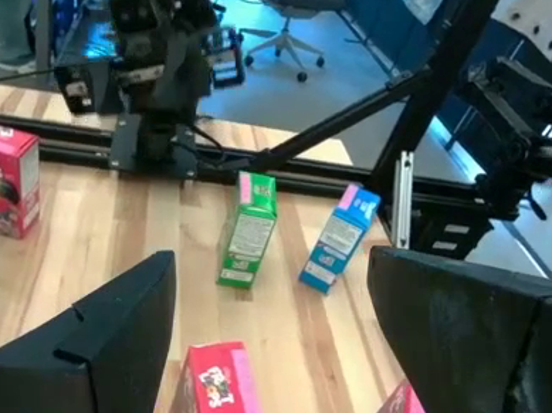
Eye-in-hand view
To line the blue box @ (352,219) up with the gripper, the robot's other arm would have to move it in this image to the left.
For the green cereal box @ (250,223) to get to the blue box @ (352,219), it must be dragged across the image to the right.
